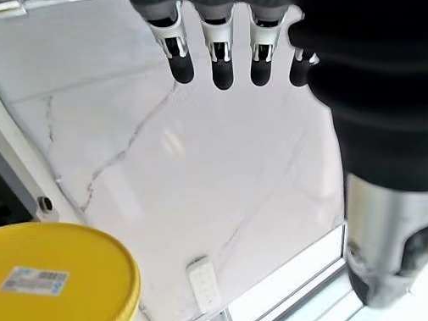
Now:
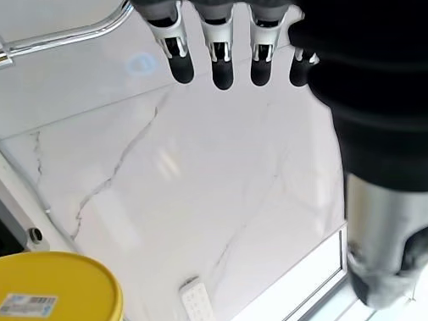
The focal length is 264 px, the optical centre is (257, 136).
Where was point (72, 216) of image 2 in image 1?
[83, 187]
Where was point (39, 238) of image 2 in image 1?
[49, 207]
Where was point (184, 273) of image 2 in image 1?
[191, 252]
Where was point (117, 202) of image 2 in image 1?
[129, 176]
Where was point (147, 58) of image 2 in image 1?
hidden
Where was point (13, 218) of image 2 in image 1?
[23, 185]
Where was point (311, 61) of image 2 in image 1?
on the gripper
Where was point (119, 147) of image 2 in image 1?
[133, 119]
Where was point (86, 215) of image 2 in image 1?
[97, 187]
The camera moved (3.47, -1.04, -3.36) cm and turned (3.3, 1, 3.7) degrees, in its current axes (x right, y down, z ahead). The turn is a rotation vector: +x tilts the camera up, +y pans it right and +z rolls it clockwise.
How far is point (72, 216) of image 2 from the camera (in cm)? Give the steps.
In image 1: (83, 187)
Lens distortion: small
With the camera's turn undone = (83, 187) rotated by (-3.3, -1, -3.7) degrees = (78, 215)
Disparity in x = 78 - 72 = 6 px, too small to triangulate
Estimated depth ≈ 54.3 cm
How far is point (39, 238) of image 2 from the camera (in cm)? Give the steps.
In image 1: (49, 207)
Lens distortion: small
With the camera's turn undone = (49, 207) rotated by (-3.3, -1, -3.7) degrees = (43, 239)
Disparity in x = 43 - 39 = 4 px, too small to triangulate
Estimated depth ≈ 41.5 cm
